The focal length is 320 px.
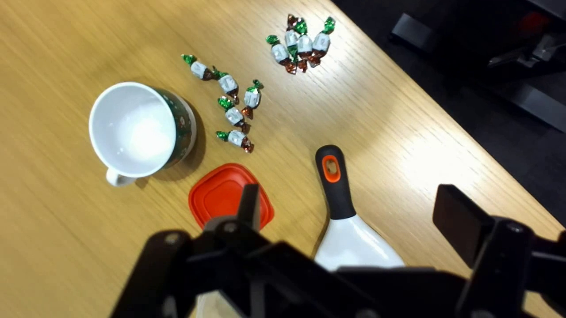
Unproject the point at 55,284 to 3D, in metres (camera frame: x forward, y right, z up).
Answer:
(0.578, -0.408, -0.221)

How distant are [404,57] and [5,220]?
3.910 feet

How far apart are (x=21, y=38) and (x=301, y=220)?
0.53 metres

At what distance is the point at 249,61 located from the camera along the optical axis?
1.508 feet

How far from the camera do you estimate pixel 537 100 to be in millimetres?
1012

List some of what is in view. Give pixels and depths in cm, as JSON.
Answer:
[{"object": "brush", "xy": [339, 196], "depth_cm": 43.7}]

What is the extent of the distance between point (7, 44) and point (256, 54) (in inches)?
16.41

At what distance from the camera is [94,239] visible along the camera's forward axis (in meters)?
0.55

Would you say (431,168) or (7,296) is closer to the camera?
(431,168)

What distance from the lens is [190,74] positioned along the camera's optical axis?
479 mm

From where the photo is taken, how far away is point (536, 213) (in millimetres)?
420

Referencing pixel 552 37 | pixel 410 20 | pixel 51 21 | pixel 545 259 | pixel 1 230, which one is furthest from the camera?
pixel 410 20

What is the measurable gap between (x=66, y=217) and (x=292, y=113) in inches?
16.84

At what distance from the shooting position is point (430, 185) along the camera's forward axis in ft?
1.44

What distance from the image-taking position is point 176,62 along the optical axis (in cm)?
48.1

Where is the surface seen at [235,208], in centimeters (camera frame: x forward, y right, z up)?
(49.0, -7.4, -7.3)

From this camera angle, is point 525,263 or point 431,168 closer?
point 525,263

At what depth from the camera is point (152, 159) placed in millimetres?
470
